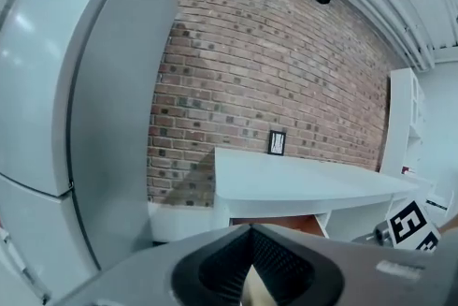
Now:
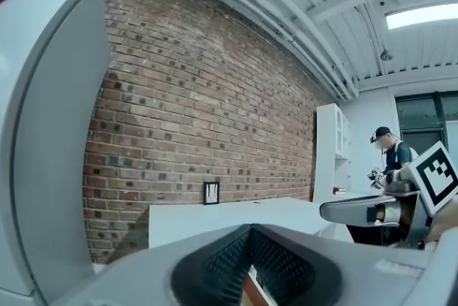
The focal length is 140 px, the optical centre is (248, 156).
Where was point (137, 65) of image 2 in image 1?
[204, 16]
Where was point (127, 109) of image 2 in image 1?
[196, 53]
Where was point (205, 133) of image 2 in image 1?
[274, 80]
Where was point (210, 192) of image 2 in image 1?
[276, 142]
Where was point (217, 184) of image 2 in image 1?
[283, 135]
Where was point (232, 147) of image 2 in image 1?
[301, 98]
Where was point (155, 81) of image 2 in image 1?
[223, 29]
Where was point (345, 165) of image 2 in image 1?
[417, 144]
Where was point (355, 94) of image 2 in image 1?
[431, 64]
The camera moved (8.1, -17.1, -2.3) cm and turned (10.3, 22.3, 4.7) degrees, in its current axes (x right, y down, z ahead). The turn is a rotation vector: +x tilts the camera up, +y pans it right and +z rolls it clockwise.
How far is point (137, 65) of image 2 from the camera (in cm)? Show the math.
Same point in image 1: (204, 16)
Lens distortion: too large to triangulate
Estimated depth ≈ 62.3 cm
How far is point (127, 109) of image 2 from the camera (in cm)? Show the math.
Same point in image 1: (196, 53)
Lens distortion: too large to triangulate
Estimated depth ≈ 61.5 cm
